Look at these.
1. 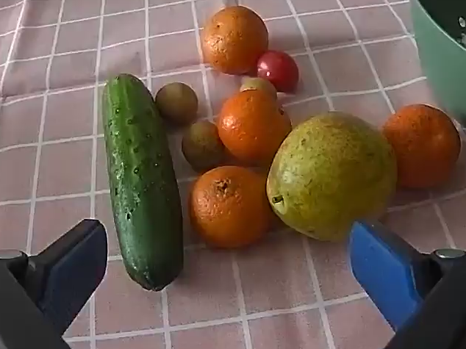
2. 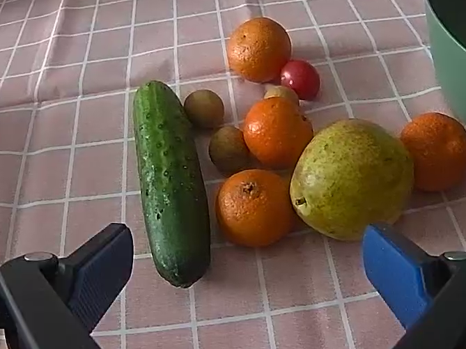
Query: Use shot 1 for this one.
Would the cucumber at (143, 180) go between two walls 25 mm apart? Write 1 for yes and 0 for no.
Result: 0
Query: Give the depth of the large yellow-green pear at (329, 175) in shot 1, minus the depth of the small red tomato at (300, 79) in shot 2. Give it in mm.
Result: -106 mm.
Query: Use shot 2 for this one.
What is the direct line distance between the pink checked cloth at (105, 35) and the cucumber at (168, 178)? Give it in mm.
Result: ~211 mm.
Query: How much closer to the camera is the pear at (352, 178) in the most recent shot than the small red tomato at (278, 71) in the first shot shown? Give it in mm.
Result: 108 mm.
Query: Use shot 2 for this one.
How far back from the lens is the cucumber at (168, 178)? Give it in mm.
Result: ~279 mm.
